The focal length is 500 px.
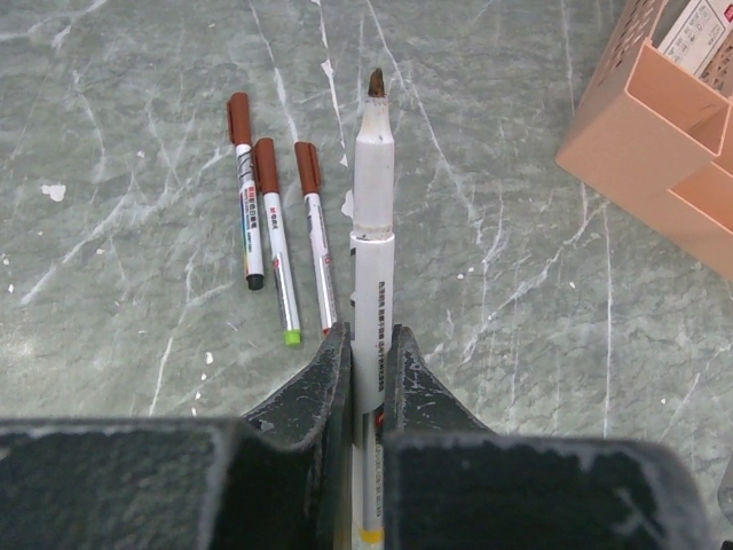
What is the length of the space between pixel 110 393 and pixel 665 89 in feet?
1.437

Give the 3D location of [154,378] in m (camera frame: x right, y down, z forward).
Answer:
(-0.116, 0.057, 0.278)

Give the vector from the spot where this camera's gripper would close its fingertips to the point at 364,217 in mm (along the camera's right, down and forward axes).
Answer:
(-4, -30, -45)

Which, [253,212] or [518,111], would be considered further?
[518,111]

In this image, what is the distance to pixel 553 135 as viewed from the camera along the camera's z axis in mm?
419

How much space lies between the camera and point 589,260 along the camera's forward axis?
380 millimetres

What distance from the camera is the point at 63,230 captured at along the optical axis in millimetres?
296

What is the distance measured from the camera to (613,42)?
0.450 meters

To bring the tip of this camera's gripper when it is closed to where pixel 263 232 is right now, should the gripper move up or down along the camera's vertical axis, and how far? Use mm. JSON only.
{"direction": "up", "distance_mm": 46}

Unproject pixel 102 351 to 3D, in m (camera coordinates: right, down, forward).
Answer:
(-0.143, 0.041, 0.278)

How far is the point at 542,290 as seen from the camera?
359 millimetres

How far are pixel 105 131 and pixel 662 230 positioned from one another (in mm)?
429

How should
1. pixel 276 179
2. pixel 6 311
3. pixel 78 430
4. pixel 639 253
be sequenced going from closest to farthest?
pixel 78 430 → pixel 6 311 → pixel 276 179 → pixel 639 253

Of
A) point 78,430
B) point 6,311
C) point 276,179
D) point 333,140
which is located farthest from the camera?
point 333,140

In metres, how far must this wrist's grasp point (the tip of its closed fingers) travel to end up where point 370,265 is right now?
0.046

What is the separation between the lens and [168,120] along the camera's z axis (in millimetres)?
337

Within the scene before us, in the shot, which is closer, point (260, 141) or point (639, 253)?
point (260, 141)

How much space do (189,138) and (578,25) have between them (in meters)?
0.397

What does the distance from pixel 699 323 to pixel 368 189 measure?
1.298 ft

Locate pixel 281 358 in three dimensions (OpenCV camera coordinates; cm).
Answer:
(-5.0, 4.9, 29.8)

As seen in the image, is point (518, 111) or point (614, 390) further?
point (518, 111)

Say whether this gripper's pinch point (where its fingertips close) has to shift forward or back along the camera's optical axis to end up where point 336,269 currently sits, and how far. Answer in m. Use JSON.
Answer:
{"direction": "forward", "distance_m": 0.178}

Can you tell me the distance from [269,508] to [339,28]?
42.1 cm

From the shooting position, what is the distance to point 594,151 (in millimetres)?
379

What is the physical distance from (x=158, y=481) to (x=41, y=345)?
28.8 cm

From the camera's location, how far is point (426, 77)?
407 mm

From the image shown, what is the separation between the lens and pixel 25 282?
0.281m
